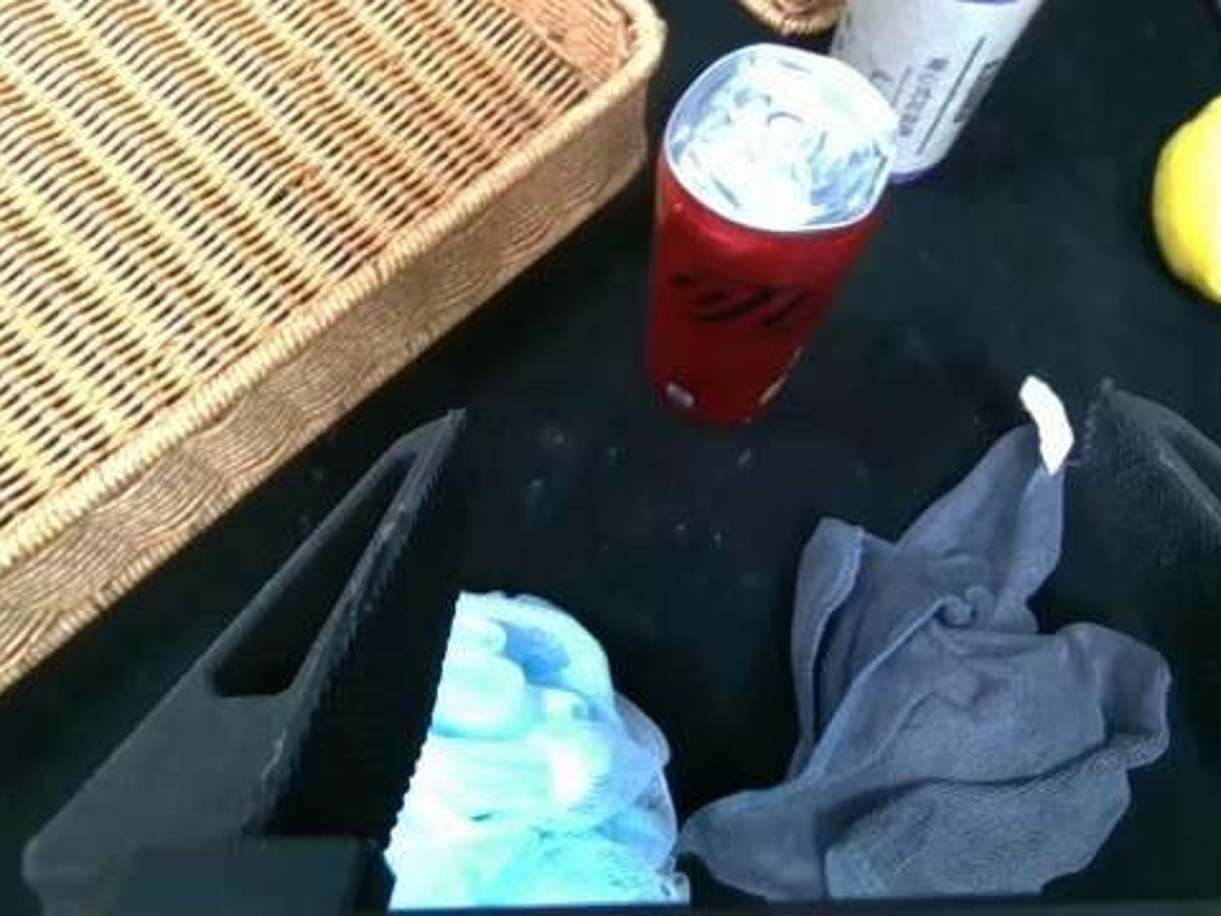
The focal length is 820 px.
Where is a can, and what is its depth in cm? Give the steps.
Location: (777, 136)
Edge pixels: (656, 209), (852, 263)
Apparent size = √((852 − 656)² + (263 − 209)²) = 203 px
Real size ≈ 5.0 cm
Distance = focal length × real size ÷ apparent size = 820 × 5.0 ÷ 203 = 20.2 cm
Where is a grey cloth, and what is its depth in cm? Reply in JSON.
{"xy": [980, 723], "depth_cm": 26.0}
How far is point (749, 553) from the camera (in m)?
0.31
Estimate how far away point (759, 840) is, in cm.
27.3
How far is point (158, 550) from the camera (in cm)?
27.7
